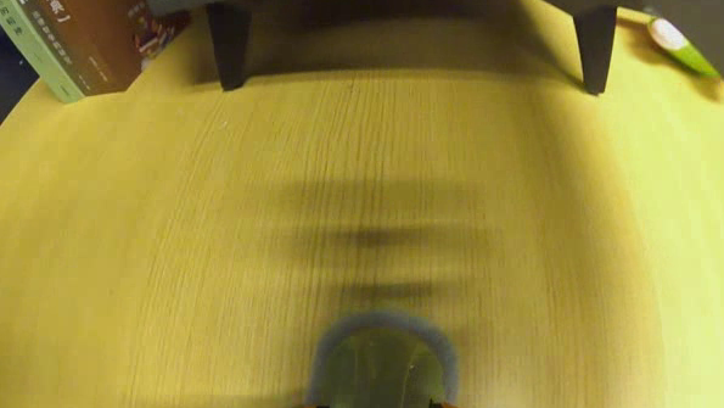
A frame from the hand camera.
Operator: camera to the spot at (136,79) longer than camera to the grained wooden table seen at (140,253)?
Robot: yep
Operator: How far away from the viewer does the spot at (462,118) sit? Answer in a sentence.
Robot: The spot at (462,118) appears at a camera distance of 277 millimeters.
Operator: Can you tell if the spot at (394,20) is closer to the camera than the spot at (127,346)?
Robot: nope
